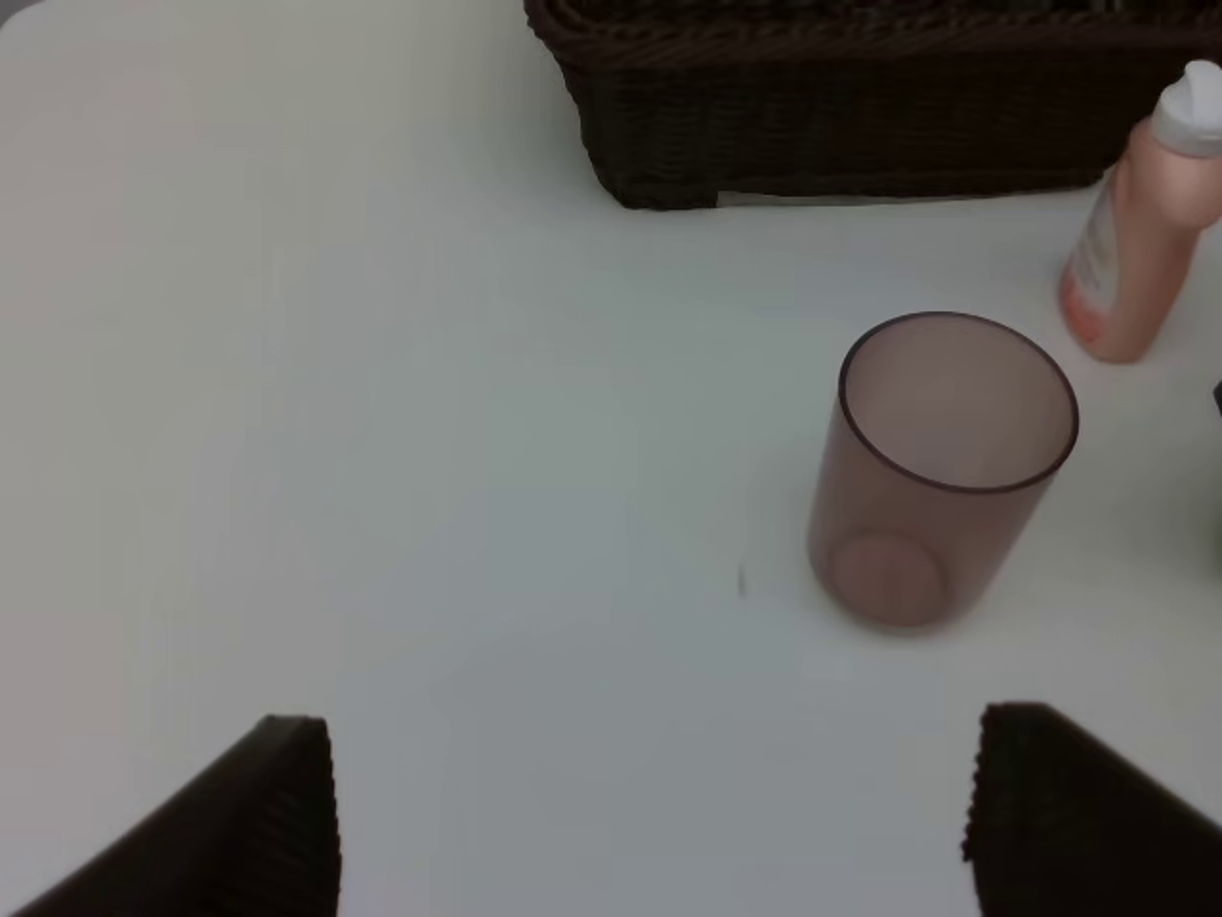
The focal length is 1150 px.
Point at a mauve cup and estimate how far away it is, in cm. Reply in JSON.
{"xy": [951, 434], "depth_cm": 37.7}
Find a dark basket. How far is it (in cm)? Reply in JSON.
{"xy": [707, 96], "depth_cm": 46.7}
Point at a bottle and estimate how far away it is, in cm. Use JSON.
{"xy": [1159, 195], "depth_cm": 41.9}
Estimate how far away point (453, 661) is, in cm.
39.6
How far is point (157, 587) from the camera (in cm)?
41.1
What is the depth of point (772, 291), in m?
0.501
